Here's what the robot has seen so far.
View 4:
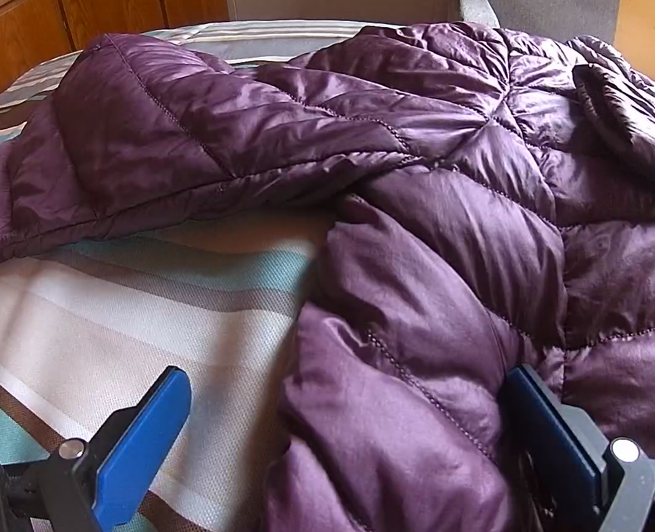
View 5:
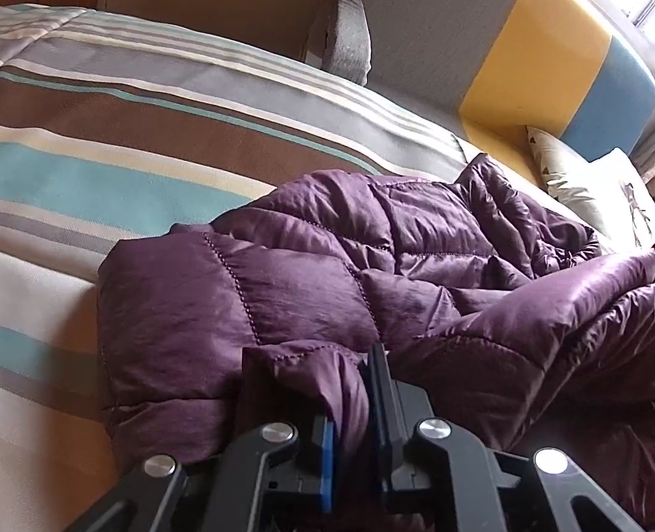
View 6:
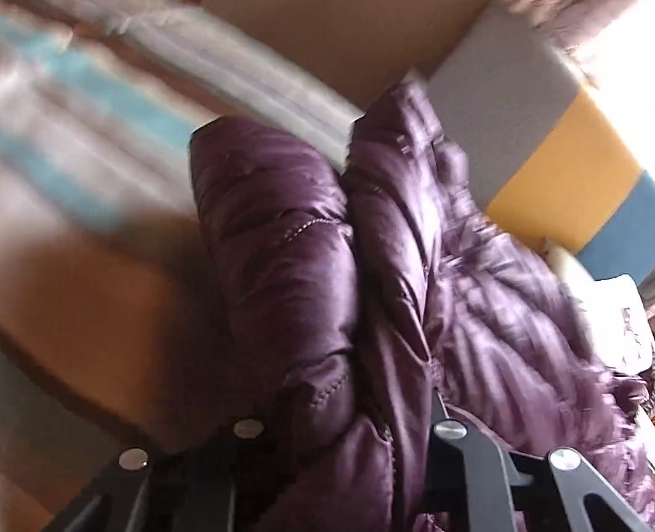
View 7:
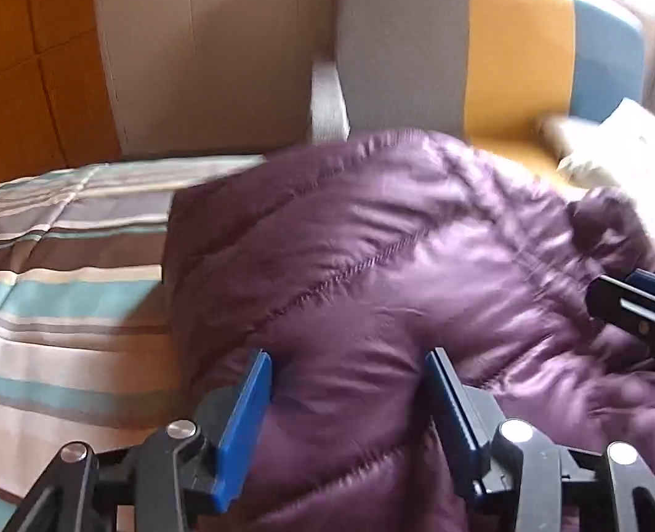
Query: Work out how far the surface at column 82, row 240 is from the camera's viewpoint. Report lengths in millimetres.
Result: Somewhere near 349 mm.
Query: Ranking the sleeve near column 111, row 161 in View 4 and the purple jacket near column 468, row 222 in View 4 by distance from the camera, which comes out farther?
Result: the sleeve
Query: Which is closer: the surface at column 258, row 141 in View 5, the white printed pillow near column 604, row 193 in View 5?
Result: Looks like the surface at column 258, row 141 in View 5.
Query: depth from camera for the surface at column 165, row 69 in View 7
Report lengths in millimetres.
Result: The depth is 1186 mm.
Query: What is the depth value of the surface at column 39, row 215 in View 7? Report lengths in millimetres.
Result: Somewhere near 386 mm.
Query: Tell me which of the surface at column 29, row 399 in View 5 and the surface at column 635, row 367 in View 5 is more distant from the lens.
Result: I think the surface at column 635, row 367 in View 5.
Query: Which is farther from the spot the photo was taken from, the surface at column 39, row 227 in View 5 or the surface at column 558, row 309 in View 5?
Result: The farther one is the surface at column 39, row 227 in View 5.
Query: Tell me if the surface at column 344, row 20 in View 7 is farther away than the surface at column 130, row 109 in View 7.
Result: No
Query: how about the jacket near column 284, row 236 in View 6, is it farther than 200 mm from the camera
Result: No
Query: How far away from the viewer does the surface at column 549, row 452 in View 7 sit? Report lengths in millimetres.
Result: Depth: 65 mm.
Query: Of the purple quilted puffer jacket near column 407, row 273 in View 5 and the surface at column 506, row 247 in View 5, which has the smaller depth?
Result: The closer one is the purple quilted puffer jacket near column 407, row 273 in View 5.
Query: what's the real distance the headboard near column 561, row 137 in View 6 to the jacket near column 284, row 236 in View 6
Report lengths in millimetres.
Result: About 1122 mm apart.
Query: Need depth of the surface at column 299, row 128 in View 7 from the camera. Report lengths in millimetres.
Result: 1342 mm, roughly.
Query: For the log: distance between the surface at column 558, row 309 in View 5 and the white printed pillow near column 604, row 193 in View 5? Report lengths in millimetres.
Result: Around 855 mm, point to point.
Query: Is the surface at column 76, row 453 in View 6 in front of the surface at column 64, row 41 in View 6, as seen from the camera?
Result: Yes
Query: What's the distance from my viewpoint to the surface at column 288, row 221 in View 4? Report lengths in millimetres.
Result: The surface at column 288, row 221 in View 4 sits about 143 mm away.
